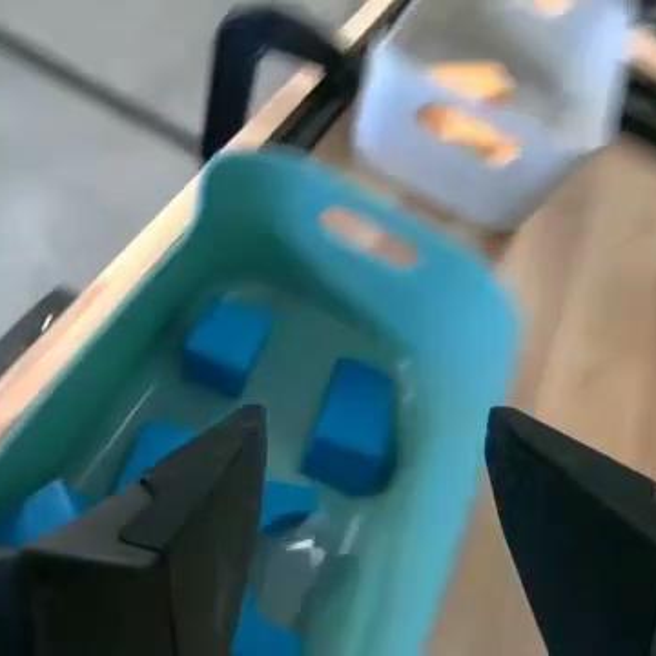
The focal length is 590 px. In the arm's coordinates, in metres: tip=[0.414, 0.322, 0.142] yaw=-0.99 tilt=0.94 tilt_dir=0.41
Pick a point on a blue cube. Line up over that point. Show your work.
Blue cube: at (287, 500)
Going straight down, the gripper lands at: (279, 583)
Error right in the picture: about -0.002 m
Error up in the picture: about 0.026 m
Picture right, in the arm's axes = (cos(yaw), sin(yaw)) = (cos(-0.99), sin(-0.99)) = (0.549, -0.836)
Picture up, in the arm's axes = (-sin(yaw), cos(yaw)) = (0.836, 0.549)
Move = error right * picture right + error up * picture up = -0.002 * (0.549, -0.836) + 0.026 * (0.836, 0.549) = (0.021, 0.016) m
New position = tip + move = (0.414, 0.322) + (0.021, 0.016) = (0.435, 0.338) m
Distance to move = sqrt(0.021^2 + 0.016^2) = 0.026 m
Lined up before moving (within 0.02 m)? 0.026 >= 0.02, so no
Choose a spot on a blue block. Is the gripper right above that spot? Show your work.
Blue block: at (348, 461)
Going straight down, the gripper lands at: (279, 583)
Error right in the picture: about 0.024 m
Error up in the picture: about 0.046 m
Picture right, in the arm's axes = (cos(yaw), sin(yaw)) = (cos(-0.99), sin(-0.99)) = (0.549, -0.836)
Picture up, in the arm's axes = (-sin(yaw), cos(yaw)) = (0.836, 0.549)
Move = error right * picture right + error up * picture up = 0.024 * (0.549, -0.836) + 0.046 * (0.836, 0.549) = (0.052, 0.005) m
New position = tip + move = (0.414, 0.322) + (0.052, 0.005) = (0.466, 0.327) m
Distance to move = sqrt(0.052^2 + 0.005^2) = 0.052 m
Lined up (within 0.02 m)? 0.052 >= 0.02, so no
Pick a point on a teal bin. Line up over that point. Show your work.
Teal bin: at (379, 294)
Going straight down, the gripper lands at: (279, 583)
Error right in the picture: about 0.037 m
Error up in the picture: about 0.124 m
Picture right, in the arm's axes = (cos(yaw), sin(yaw)) = (cos(-0.99), sin(-0.99)) = (0.549, -0.836)
Picture up, in the arm's axes = (-sin(yaw), cos(yaw)) = (0.836, 0.549)
Move = error right * picture right + error up * picture up = 0.037 * (0.549, -0.836) + 0.124 * (0.836, 0.549) = (0.124, 0.037) m
New position = tip + move = (0.414, 0.322) + (0.124, 0.037) = (0.538, 0.359) m
Distance to move = sqrt(0.124^2 + 0.037^2) = 0.129 m
Lined up before moving (within 0.02 m)? 0.129 >= 0.02, so no
